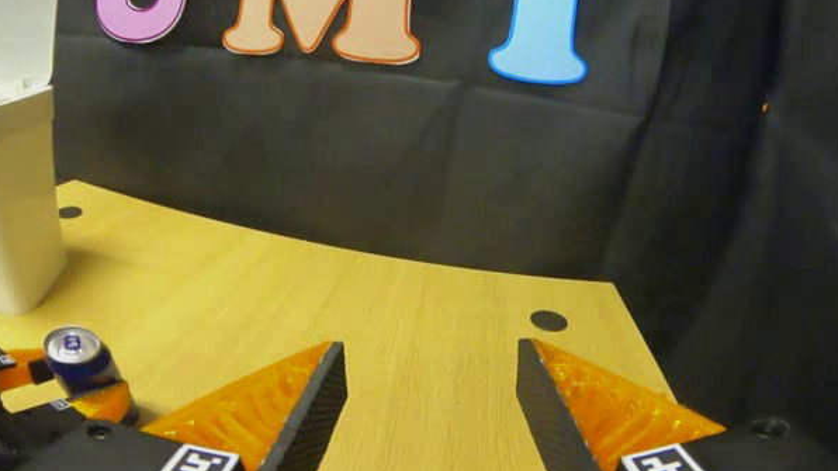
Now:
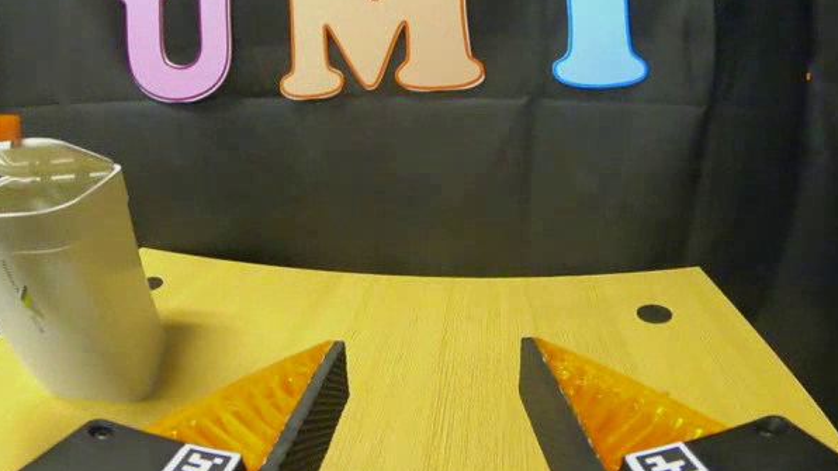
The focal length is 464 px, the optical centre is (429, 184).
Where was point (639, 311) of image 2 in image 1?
[533, 316]
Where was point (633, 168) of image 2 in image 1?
[554, 167]
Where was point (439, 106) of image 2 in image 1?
[370, 78]
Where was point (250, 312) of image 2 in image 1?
[152, 252]
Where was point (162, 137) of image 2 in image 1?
[110, 74]
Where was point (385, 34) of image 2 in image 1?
[330, 1]
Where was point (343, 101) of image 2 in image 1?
[280, 61]
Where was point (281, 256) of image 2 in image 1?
[195, 207]
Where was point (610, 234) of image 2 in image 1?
[521, 232]
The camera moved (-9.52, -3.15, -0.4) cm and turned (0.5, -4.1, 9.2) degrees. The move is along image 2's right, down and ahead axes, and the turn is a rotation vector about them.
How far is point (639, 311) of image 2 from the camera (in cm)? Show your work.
Match in image 1: (533, 316)
Lens distortion: too large to triangulate
Depth ~ 65.1 cm
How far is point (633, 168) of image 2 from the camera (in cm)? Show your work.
Match in image 1: (554, 167)
Lens distortion: too large to triangulate
Depth ~ 74.6 cm
